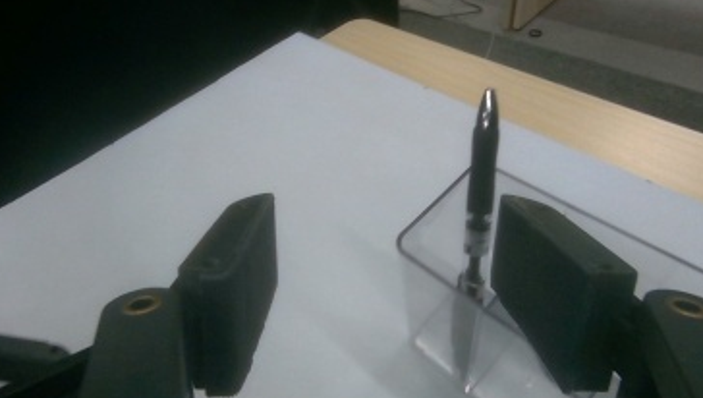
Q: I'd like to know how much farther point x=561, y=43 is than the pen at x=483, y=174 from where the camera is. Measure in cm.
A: roughly 141.2 centimeters
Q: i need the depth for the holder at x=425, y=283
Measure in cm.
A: roughly 17.1 centimeters
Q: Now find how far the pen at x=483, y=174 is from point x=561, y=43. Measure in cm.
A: roughly 169.8 centimeters
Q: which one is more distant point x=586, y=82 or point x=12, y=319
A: point x=586, y=82
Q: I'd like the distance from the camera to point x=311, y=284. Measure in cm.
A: roughly 28.1 centimeters
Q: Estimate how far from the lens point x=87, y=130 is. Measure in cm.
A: roughly 80.6 centimeters
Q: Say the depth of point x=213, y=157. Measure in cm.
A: roughly 37.9 centimeters
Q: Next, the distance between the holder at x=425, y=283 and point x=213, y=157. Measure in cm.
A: roughly 27.0 centimeters
